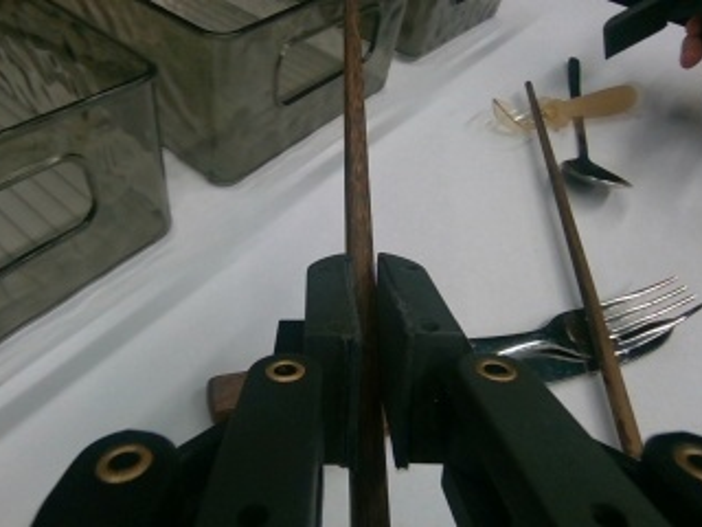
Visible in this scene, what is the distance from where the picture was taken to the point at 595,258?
24.9 cm

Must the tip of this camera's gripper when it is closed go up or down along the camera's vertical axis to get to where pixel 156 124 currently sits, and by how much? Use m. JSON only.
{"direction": "up", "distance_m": 0.057}

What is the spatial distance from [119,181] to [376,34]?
0.17 m

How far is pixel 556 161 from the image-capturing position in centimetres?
29.8

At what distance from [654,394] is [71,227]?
23.7 cm

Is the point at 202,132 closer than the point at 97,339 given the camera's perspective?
No

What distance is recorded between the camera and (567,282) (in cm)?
23.5

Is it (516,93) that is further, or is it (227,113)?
(516,93)

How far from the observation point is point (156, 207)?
19.2cm

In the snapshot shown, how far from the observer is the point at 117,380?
163mm

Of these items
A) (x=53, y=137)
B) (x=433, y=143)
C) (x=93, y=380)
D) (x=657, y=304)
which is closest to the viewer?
(x=53, y=137)

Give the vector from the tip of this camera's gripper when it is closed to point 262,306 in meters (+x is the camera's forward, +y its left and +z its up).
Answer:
(0.080, 0.038, -0.010)

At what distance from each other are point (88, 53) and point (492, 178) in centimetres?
20.9

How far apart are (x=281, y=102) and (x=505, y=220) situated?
0.13 metres

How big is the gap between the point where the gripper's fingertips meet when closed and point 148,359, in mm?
99

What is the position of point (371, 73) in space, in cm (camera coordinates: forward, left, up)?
(29.0, -1.2, 11.5)

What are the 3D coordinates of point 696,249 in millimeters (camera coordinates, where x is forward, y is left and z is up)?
(268, -186, 8)

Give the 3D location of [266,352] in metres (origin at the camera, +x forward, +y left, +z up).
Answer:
(0.181, 0.033, -0.034)

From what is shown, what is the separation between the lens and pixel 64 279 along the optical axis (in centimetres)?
17.0

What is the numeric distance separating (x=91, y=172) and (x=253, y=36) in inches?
3.25

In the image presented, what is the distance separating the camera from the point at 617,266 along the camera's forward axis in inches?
9.78

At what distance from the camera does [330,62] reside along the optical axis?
0.849 ft

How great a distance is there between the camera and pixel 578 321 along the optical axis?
0.697 ft

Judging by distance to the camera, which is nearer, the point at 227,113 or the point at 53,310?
the point at 53,310

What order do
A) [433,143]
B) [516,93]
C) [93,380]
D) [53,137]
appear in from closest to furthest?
[53,137] < [93,380] < [433,143] < [516,93]

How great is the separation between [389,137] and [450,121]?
4.8cm

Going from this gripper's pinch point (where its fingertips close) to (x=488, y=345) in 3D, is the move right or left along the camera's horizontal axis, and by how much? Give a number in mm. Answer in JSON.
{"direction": "right", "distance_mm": 53}
